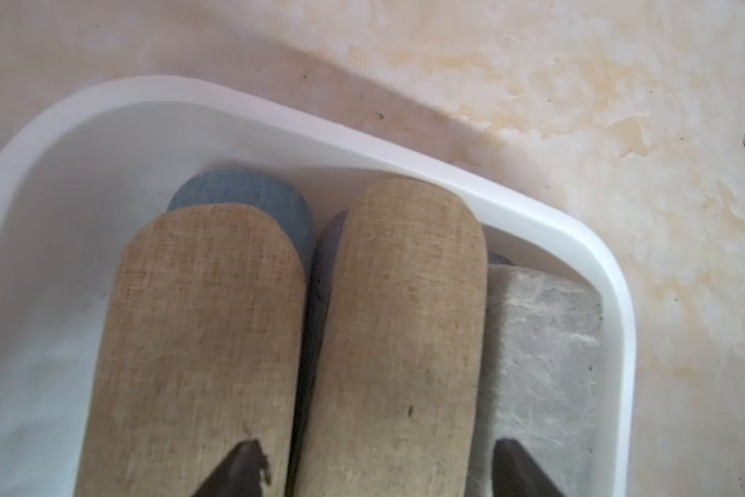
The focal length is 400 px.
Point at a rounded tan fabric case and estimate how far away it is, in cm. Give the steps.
Position in the image: (404, 345)
Endpoints: (313, 383), (476, 406)
Size in pixels = √((476 - 313)² + (406 - 383)²) = 165 px
Physical size ≈ 5.9 cm
Depth = focal length · physical size / size in pixels = 400 · 5.9 / 165 = 14.3 cm
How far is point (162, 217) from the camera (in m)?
0.12
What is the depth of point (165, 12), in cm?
19.5
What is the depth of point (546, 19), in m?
0.28
